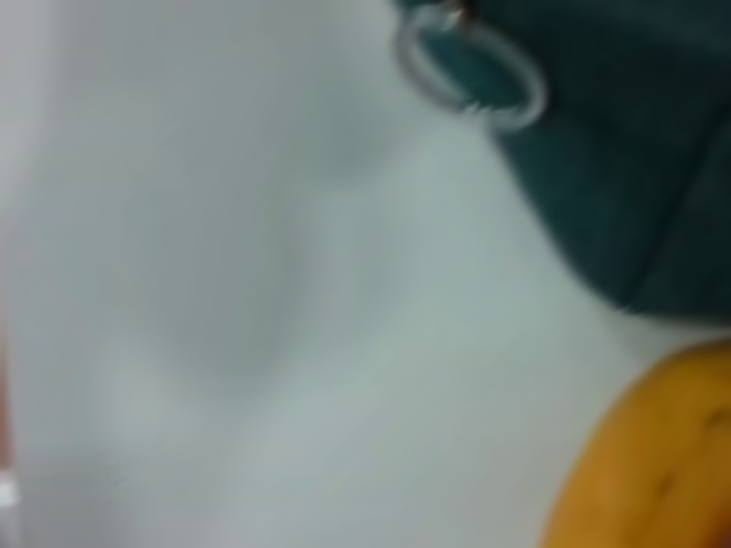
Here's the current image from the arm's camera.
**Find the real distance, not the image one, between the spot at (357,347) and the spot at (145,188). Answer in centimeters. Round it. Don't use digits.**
eight centimetres

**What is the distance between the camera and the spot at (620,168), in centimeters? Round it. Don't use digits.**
twenty-three centimetres

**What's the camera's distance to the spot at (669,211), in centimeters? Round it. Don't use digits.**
twenty-four centimetres

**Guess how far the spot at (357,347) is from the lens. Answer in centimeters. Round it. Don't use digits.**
thirty-two centimetres

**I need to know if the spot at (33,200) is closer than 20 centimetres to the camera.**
no

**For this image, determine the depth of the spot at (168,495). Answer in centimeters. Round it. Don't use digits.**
thirty-two centimetres

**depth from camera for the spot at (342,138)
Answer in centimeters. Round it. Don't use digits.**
thirty-five centimetres

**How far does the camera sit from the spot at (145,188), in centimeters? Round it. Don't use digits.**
thirty-five centimetres

